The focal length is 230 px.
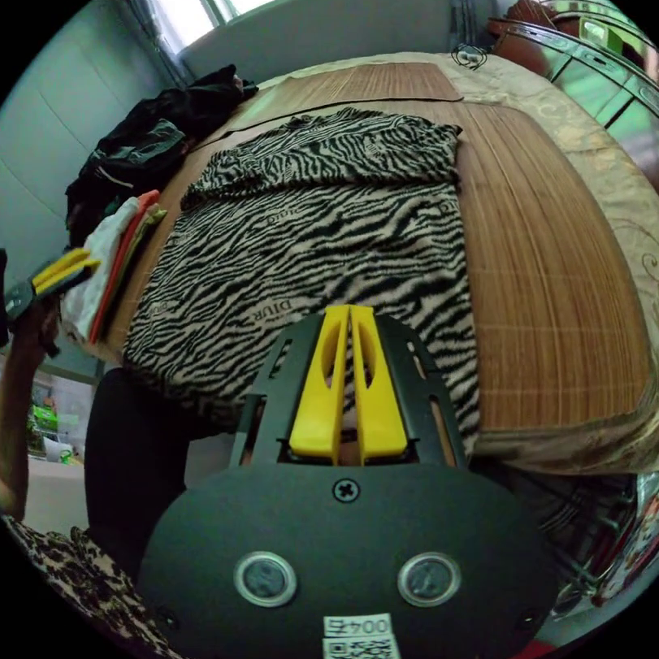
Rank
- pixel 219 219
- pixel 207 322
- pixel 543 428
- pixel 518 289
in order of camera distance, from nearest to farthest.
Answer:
1. pixel 543 428
2. pixel 518 289
3. pixel 207 322
4. pixel 219 219

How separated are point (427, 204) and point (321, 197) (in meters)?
0.164

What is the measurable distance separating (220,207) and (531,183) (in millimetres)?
599

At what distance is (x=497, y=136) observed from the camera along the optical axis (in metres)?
0.284

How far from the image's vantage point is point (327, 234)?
29.8cm

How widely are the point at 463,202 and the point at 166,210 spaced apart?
73.3cm

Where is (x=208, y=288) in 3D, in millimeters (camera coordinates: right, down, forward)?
(-199, -66, 342)

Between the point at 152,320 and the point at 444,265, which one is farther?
the point at 152,320

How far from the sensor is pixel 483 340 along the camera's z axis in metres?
0.205

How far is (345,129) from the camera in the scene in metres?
0.387

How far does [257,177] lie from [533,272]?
50.3 cm

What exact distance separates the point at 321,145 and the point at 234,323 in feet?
1.307

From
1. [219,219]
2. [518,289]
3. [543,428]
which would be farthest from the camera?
[219,219]

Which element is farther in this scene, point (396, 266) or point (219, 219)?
point (219, 219)

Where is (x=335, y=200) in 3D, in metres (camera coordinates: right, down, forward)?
(0.005, -0.199, 0.317)

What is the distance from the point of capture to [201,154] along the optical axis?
1.979ft

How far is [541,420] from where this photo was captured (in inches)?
6.17

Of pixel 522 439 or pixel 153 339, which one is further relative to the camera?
pixel 153 339

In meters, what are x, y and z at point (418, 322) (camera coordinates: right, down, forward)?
(0.092, -0.007, 0.225)

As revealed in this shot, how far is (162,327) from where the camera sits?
351 millimetres

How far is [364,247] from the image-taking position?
275mm

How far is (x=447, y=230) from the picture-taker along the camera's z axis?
246 mm

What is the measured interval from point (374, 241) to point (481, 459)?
282 mm
